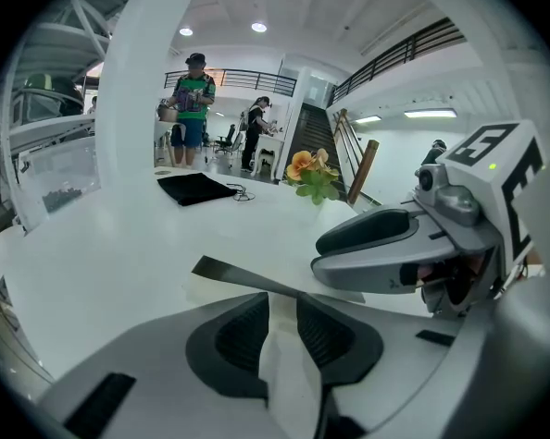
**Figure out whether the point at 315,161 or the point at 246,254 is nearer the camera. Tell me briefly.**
The point at 246,254, it seems.

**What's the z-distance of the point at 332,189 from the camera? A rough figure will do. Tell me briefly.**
Looks like 24cm.

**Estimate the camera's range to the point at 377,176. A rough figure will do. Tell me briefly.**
It's about 316cm away.

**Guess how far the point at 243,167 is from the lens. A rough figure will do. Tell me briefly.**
280cm from the camera.

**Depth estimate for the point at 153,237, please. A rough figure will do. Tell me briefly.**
Looks like 16cm.

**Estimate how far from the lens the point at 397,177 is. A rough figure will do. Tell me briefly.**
It's 253cm away.

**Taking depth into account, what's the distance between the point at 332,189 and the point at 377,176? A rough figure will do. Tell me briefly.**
About 408cm apart.

